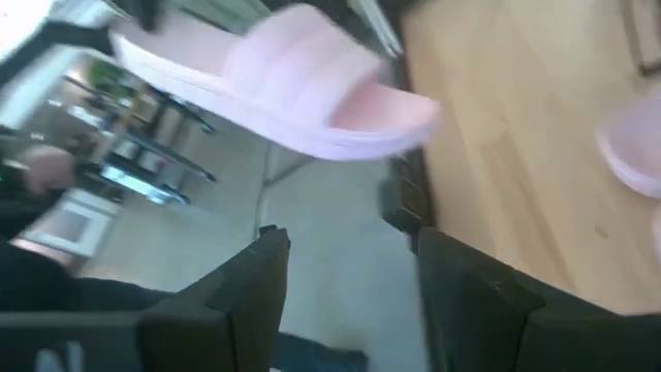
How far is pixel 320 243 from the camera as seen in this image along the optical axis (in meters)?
1.795

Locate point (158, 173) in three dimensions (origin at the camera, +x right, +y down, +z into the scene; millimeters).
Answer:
(-1731, -126, 3362)

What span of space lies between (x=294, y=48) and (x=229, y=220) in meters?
2.635

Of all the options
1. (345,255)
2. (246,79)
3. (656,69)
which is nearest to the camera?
(246,79)

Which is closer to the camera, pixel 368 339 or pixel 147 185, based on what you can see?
pixel 368 339

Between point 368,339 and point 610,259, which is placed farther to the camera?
point 368,339

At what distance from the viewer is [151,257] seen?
11.587 ft

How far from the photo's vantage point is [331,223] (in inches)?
71.13

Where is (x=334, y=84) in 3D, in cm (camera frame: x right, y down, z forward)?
(0.3, -6.5, 21.4)

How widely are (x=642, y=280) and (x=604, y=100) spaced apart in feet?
0.516

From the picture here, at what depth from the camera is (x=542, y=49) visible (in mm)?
358

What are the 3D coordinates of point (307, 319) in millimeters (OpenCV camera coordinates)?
(-106, 639, 1586)

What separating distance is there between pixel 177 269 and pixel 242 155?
1.185m

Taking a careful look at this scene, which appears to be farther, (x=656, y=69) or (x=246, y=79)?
(x=656, y=69)

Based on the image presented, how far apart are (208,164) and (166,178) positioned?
1.505ft

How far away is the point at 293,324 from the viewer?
1.639m

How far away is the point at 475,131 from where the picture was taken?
1.218 ft

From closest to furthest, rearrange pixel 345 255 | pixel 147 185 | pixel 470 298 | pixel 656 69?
1. pixel 470 298
2. pixel 656 69
3. pixel 345 255
4. pixel 147 185

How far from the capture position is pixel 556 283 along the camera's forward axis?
248 mm

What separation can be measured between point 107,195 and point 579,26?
4.582 metres

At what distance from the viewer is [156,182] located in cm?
331.6

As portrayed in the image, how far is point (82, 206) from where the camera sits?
147.43 inches

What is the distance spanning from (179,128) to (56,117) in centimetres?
105.7
